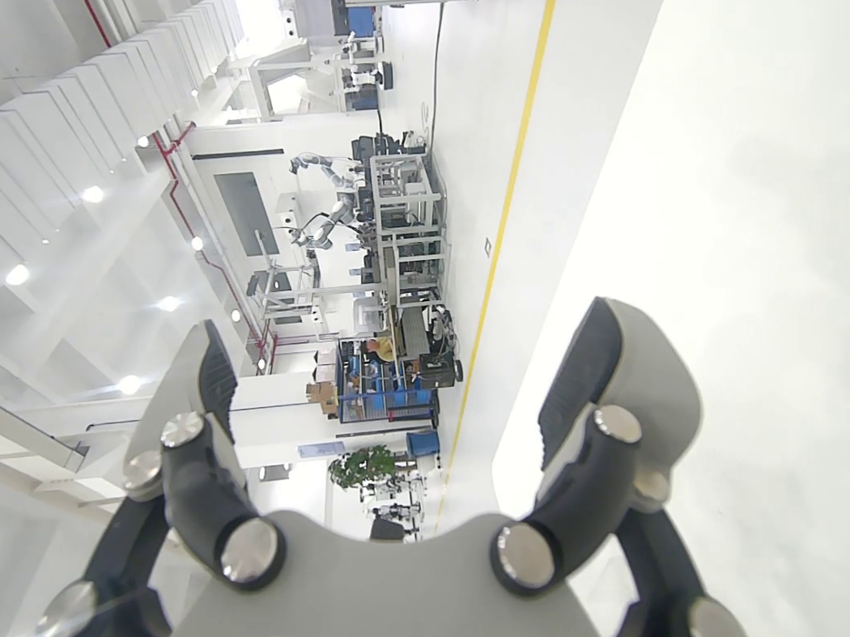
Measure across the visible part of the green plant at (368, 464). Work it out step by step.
Real size: about 109.1 cm
Opposite edges: (329, 476), (394, 457)
Size in pixels = sqrt((394 - 329)^2 + (476 - 457)^2) = 68 px
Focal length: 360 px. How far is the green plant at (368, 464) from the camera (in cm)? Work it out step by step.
Distance from the camera = focal length * real size / size in pixels = 360 * 109.1 / 68 = 577.6 cm
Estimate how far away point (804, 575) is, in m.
0.202
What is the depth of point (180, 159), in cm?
575.1
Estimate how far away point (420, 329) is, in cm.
438.3
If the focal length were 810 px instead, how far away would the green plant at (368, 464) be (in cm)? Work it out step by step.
Distance from the camera = focal length * real size / size in pixels = 810 * 109.1 / 68 = 1299.6 cm
